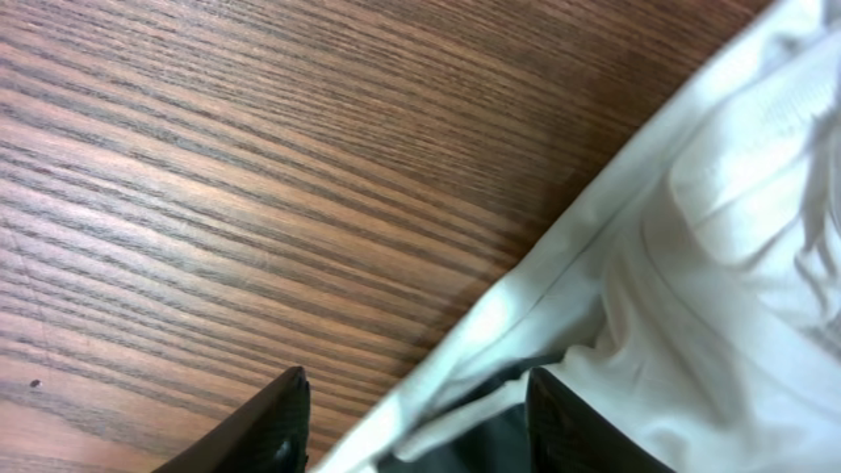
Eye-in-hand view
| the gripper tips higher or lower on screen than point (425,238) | Lower |
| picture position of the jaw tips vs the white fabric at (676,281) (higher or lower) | Lower |
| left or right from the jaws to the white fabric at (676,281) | Right |
